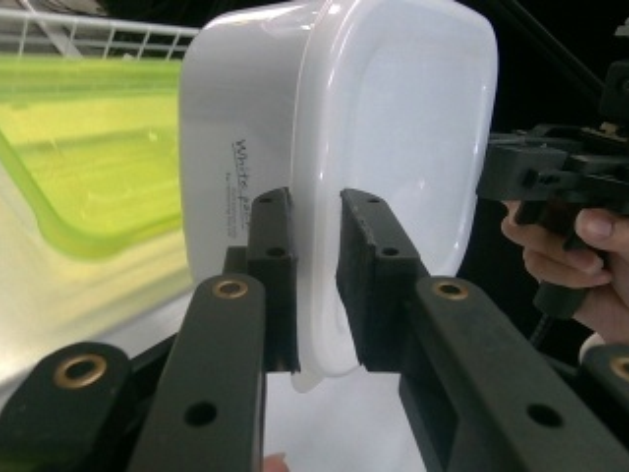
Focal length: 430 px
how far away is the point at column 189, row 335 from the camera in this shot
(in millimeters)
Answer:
60 millimeters.
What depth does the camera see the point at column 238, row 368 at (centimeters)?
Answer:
5.4 centimeters.
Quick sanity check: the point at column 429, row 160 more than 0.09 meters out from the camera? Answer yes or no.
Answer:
Yes.
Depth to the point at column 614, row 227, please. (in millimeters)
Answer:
218 millimeters.
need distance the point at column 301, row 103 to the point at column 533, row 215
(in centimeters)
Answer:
20.4 centimeters.
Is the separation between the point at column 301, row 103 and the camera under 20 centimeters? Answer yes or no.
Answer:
Yes.
